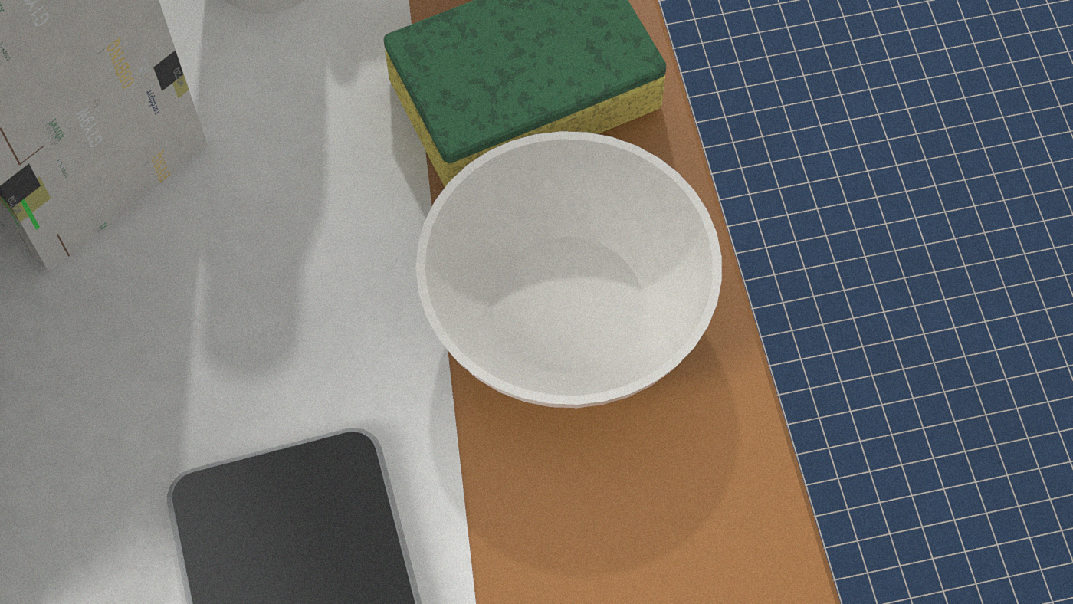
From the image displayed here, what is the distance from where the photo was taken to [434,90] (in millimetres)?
598

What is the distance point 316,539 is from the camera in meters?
0.549

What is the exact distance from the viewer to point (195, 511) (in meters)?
0.553

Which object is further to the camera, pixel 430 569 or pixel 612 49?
pixel 612 49

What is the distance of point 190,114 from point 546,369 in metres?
0.152

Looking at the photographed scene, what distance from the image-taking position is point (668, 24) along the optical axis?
1.541 metres

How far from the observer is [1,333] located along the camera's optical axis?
589mm

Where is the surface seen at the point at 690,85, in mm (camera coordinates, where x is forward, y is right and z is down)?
(1514, 134, -189)

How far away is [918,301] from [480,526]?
0.928 meters

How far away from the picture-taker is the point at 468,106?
1.953 feet

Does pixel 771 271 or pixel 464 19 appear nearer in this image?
pixel 464 19

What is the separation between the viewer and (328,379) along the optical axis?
0.581 m

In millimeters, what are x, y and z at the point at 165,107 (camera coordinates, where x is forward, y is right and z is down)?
(583, -125, -65)

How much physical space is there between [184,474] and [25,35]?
14.8 centimetres

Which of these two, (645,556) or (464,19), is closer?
(645,556)

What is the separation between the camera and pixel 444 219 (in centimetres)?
57.5

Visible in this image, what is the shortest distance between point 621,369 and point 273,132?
6.16 inches
